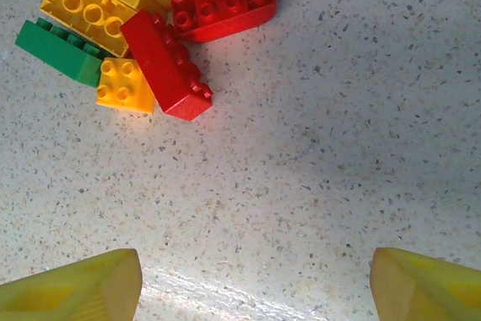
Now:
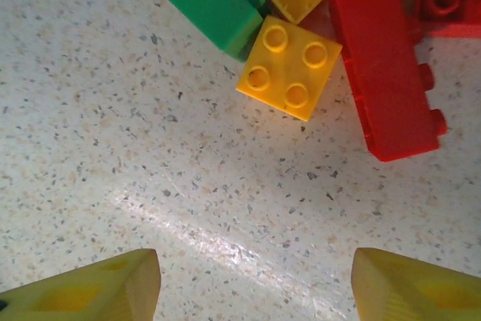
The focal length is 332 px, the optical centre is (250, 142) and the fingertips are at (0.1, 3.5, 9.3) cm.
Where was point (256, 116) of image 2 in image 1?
[123, 121]
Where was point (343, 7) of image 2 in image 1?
[128, 38]
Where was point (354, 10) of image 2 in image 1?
[132, 38]
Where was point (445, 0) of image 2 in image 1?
[182, 19]
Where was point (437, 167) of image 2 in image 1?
[230, 117]
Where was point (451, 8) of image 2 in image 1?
[185, 22]
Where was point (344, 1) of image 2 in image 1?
[127, 35]
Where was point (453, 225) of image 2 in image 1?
[250, 151]
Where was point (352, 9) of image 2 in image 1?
[131, 38]
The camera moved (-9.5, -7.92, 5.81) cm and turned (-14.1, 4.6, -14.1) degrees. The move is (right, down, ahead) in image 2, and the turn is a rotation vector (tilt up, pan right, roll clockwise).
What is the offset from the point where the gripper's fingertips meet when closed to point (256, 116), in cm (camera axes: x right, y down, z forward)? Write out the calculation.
Same point in image 1: (123, 121)
Lens distortion: small
With the camera's turn undone = (123, 121) rotated by (14.1, -4.6, 14.1) degrees = (103, -3)
Shift in x = 103 − 256 = -153 px
Pixels from centre = 103 − 250 = -147 px
Depth = (focal length × move right − pixels from centre × move ahead) / shift = (332 × (-9.5) − (-147) × 5.81) / (-153) = (-3154 − (-854.07)) / (-153) = -2299.93 / (-153) = 15.0 cm
Right of the camera = (x − centre x) × depth / focal length = (256 − 250) × 15.0 / 332 = 0.3 cm
Down from the camera = (y − centre y) × depth / focal length = (116 − 142) × 15.0 / 332 = -1.2 cm
Offset = (right, down, depth) − fingertips = (0.3, -1.2, 15.0) − (0.1, 3.5, 9.3) = (0.2, -4.7, 5.7) cm
If I closed now, would that point be between the fingertips? no
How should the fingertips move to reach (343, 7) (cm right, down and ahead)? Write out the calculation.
Same point in image 1: (128, 38)
Lens distortion: small
With the camera's turn undone = (128, 38) rotated by (14.1, -4.6, 14.1) degrees = (124, -103)
Shift in x = 124 − 343 = -219 px
Pixels from centre = 124 − 250 = -126 px
Depth = (focal length × move right − pixels from centre × move ahead) / shift = (332 × (-9.5) − (-126) × 5.81) / (-219) = (-3154 − (-732.06)) / (-219) = -2421.94 / (-219) = 11.1 cm
Right of the camera = (x − centre x) × depth / focal length = (343 − 250) × 11.1 / 332 = 3.1 cm
Down from the camera = (y − centre y) × depth / focal length = (7 − 142) × 11.1 / 332 = -4.5 cm
Offset = (right, down, depth) − fingertips = (3.1, -4.5, 11.1) − (0.1, 3.5, 9.3) = (3.0, -8.0, 1.8) cm
If I closed now, would that point be between the fingertips? no
